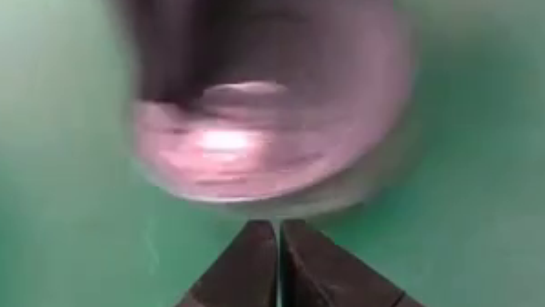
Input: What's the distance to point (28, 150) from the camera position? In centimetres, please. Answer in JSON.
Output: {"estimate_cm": 23.4}
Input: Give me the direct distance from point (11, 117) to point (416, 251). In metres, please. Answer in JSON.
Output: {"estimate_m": 0.175}
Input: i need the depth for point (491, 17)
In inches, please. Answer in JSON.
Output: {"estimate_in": 7.5}
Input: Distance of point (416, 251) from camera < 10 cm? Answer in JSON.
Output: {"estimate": false}
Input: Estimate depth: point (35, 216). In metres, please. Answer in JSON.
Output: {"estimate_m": 0.219}
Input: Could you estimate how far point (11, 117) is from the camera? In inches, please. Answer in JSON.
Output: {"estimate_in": 9.6}
